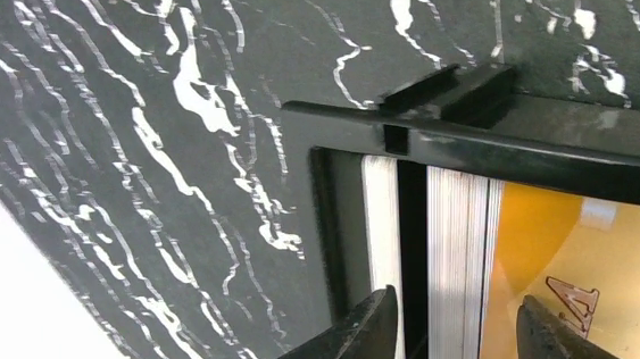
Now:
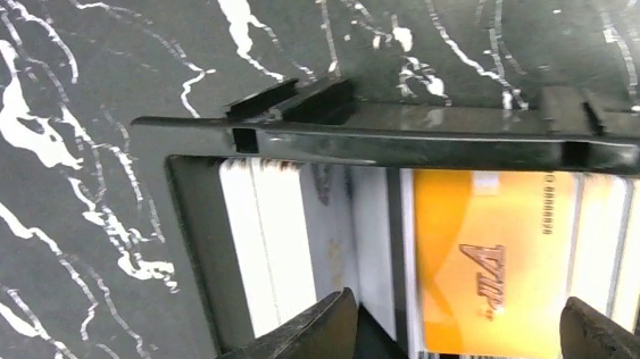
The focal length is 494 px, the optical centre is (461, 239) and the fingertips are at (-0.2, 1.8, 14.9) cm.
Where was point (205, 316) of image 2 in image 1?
[327, 296]
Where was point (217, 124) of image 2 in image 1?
[368, 117]
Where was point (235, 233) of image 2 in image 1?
[370, 232]
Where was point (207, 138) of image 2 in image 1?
[355, 131]
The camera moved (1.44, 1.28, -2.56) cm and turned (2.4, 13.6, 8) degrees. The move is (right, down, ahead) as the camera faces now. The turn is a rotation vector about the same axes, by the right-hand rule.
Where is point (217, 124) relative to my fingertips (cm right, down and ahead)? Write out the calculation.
Match in image 1: (368, 117)
Lens distortion: small
Corrected for the turn = (368, 117) rotated by (-2.4, -13.6, -8) degrees = (224, 153)
Disparity in y = 153 - 124 = 29 px
Pixels from centre = 153 - 239 = -86 px
Depth = (focal length · move down - pixels from centre · move ahead) / disparity = (494 · 1.28 - (-86) · (-2.56)) / 29 = (632.32 - 220.16) / 29 = 412.16 / 29 = 14.2 cm
Right of the camera = (x - centre x) · depth / focal length = (217 - 461) · 14.2 / 494 = -7.0 cm
Down from the camera = (y - centre y) · depth / focal length = (124 - 239) · 14.2 / 494 = -3.3 cm
Offset = (right, down, depth) - fingertips = (-7.0, -3.3, 14.2) - (-0.2, 1.8, 14.9) = (-6.8, -5.1, -0.7) cm
Between the fingers? no
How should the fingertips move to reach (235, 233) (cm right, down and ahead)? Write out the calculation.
Match in image 1: (370, 232)
Lens distortion: small
Corrected for the turn = (370, 232) rotated by (-2.4, -13.6, -8) degrees = (242, 275)
Disparity in y = 275 - 233 = 42 px
Pixels from centre = 275 - 239 = 36 px
Depth = (focal length · move down - pixels from centre · move ahead) / disparity = (494 · 1.28 - 36 · (-2.56)) / 42 = (632.32 - (-92.16)) / 42 = 724.48 / 42 = 17.2 cm
Right of the camera = (x - centre x) · depth / focal length = (235 - 461) · 17.2 / 494 = -7.9 cm
Down from the camera = (y - centre y) · depth / focal length = (233 - 239) · 17.2 / 494 = -0.2 cm
Offset = (right, down, depth) - fingertips = (-7.9, -0.2, 17.2) - (-0.2, 1.8, 14.9) = (-7.7, -2.0, 2.3) cm
Between the fingers? no
